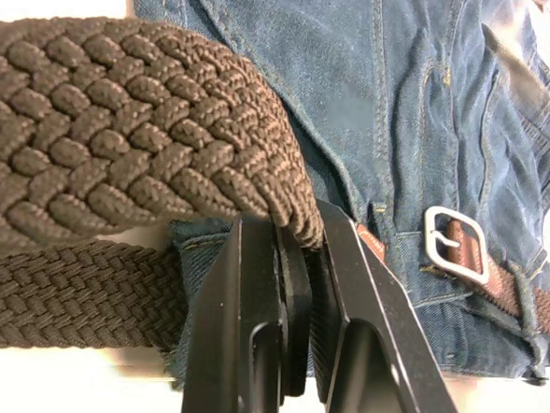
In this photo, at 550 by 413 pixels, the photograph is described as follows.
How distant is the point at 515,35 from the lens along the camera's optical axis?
1.358 feet

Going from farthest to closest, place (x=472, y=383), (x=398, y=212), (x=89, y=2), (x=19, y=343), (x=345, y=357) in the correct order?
(x=472, y=383) → (x=398, y=212) → (x=89, y=2) → (x=19, y=343) → (x=345, y=357)

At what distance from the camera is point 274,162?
2.46 inches

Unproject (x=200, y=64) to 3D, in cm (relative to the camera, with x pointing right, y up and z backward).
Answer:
(-1.3, 2.4, -6.1)

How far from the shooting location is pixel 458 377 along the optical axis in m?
0.251

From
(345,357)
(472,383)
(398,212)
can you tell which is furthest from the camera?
(472,383)

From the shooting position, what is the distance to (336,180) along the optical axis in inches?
7.23

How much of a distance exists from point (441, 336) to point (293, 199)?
199 millimetres

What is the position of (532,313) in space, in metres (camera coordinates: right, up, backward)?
(0.174, -0.072, -0.253)

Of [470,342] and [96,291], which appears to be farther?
[470,342]

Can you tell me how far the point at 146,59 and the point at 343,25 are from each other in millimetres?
196

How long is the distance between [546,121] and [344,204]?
34.9 cm

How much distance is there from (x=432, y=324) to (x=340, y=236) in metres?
0.177

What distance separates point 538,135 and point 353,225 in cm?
43.3

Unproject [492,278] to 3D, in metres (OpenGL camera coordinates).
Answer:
(0.141, -0.047, -0.241)

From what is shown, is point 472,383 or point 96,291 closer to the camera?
point 96,291

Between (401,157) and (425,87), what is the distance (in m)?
0.070

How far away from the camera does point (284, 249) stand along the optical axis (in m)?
0.070

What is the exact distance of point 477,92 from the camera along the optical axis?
1.076 ft

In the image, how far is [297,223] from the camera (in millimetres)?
65

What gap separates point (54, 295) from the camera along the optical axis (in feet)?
0.326

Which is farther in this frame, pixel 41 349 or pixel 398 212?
pixel 398 212

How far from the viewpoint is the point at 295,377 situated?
2.61 inches
